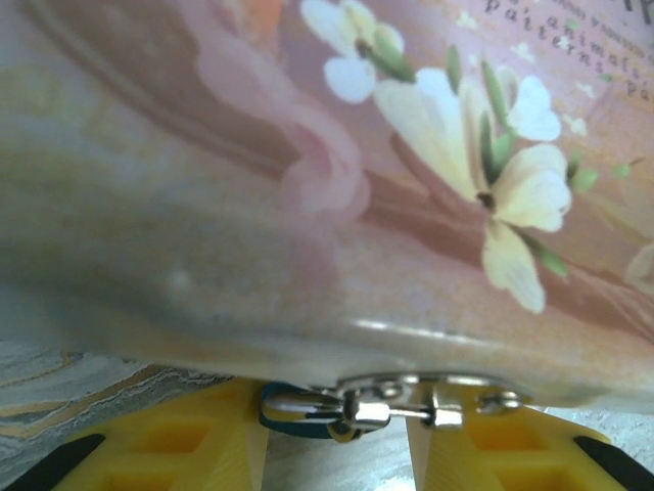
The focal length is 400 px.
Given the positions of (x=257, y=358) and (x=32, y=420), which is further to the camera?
(x=32, y=420)

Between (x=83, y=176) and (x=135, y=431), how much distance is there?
4.4cm

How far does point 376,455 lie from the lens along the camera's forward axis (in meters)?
0.116

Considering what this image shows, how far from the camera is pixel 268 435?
95 mm

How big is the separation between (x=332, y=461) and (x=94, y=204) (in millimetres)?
96

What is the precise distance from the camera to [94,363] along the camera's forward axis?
93mm

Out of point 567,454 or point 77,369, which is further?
point 77,369

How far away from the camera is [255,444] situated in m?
0.083

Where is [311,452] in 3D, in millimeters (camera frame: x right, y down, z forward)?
(-6, 56, 108)

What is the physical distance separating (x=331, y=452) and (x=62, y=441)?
0.065 meters

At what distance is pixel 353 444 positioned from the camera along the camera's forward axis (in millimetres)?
114

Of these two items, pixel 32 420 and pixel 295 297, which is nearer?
pixel 295 297

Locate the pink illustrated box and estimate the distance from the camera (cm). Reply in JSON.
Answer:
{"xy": [308, 153], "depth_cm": 5.5}

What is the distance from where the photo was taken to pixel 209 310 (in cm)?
4.7

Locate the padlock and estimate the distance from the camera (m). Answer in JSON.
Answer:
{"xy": [297, 415], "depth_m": 0.075}

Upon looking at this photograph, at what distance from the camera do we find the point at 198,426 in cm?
7.1

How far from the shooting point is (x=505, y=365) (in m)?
0.054

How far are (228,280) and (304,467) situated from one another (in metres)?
0.081

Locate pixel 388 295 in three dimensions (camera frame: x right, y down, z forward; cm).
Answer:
(0.7, 0.6, 5.2)
